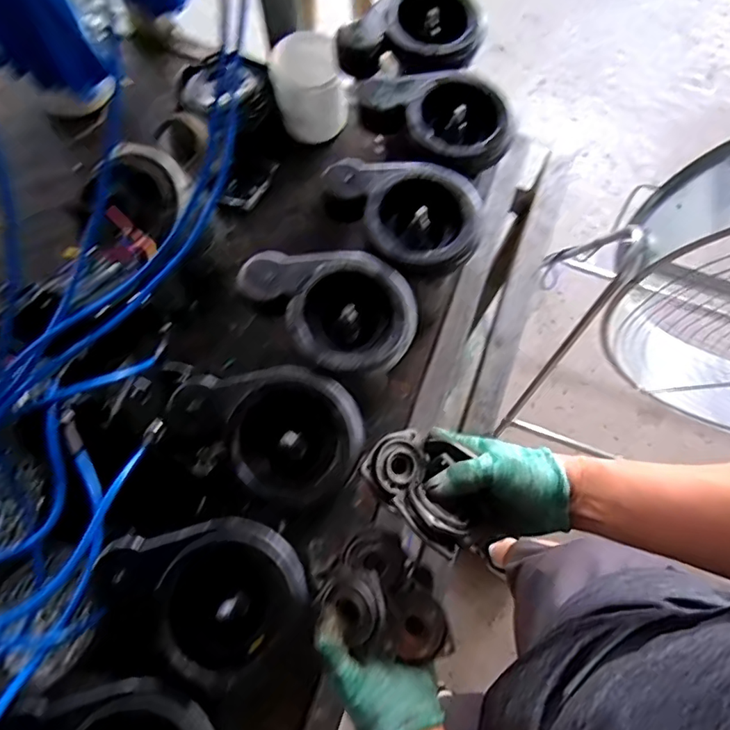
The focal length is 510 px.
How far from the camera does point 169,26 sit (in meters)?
0.762

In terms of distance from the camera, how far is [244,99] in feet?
2.331

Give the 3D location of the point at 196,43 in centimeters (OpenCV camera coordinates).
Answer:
(-25.9, -49.4, 78.6)

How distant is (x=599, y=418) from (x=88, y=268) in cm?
132.9

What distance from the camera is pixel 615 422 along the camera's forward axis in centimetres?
144.2

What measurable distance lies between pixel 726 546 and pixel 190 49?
36.26 inches

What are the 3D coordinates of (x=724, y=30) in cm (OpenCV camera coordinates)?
(126.0, -117.2, 179.4)

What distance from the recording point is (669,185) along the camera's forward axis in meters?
0.860

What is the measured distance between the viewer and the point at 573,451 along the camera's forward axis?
1216mm

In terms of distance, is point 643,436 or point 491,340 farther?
point 643,436

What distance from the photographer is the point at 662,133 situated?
1693mm

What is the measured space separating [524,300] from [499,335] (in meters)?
0.069

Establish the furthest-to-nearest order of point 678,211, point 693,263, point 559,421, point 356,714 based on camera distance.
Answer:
point 559,421
point 693,263
point 678,211
point 356,714

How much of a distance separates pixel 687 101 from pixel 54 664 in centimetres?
216.1

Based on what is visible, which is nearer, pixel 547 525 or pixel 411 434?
pixel 547 525

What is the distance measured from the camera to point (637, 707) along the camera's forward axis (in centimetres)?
28.8

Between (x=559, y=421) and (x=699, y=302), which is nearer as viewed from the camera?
(x=699, y=302)

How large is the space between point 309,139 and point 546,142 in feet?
4.528

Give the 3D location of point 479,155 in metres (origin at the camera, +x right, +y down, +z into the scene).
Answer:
(0.120, -0.219, 0.535)

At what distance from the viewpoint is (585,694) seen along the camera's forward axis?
0.354 m

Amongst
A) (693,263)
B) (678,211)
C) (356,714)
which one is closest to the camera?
(356,714)

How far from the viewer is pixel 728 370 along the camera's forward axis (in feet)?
3.063

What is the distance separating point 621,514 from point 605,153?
1558 millimetres
